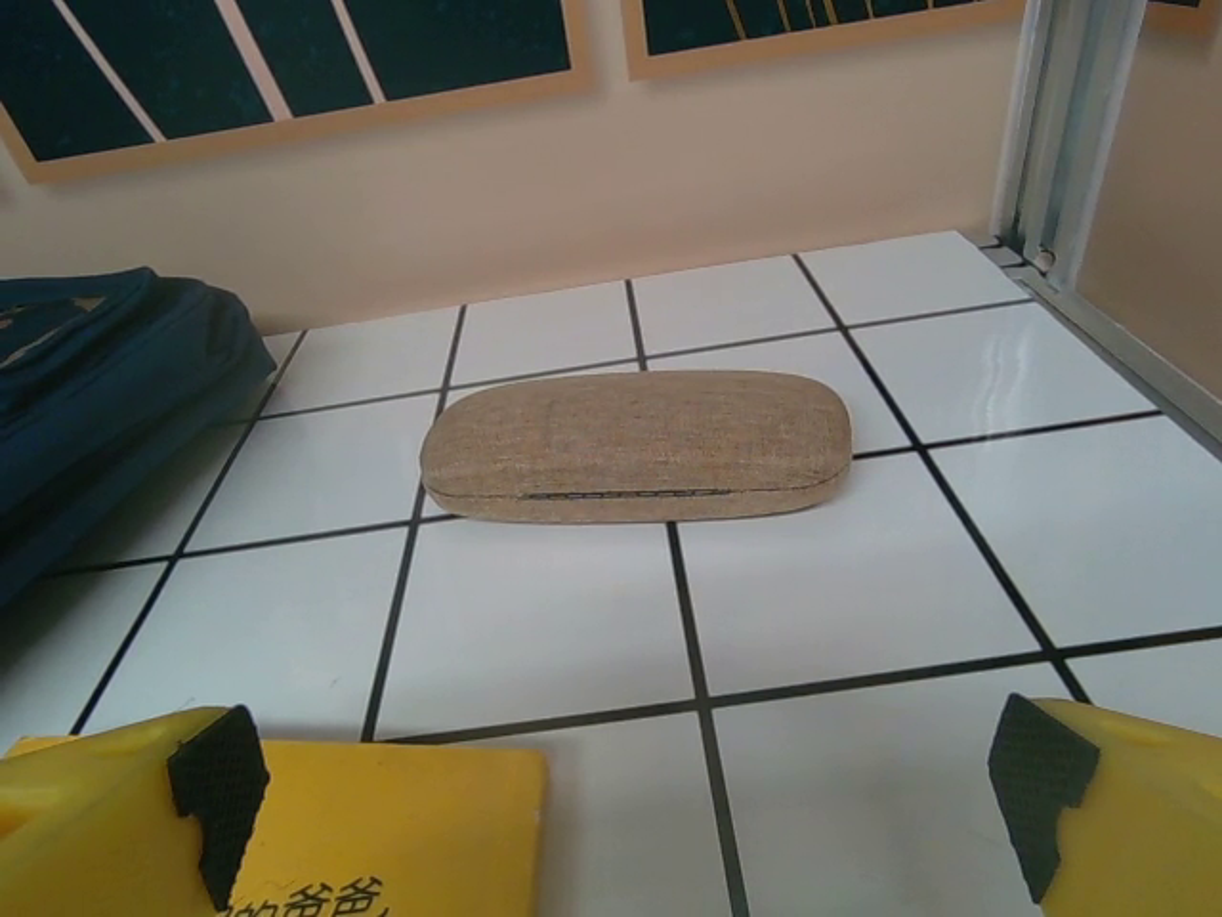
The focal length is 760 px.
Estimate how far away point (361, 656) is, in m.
0.25
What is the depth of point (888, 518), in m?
0.27
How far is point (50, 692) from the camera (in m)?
0.25
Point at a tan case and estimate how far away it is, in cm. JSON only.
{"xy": [636, 446], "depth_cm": 27.4}
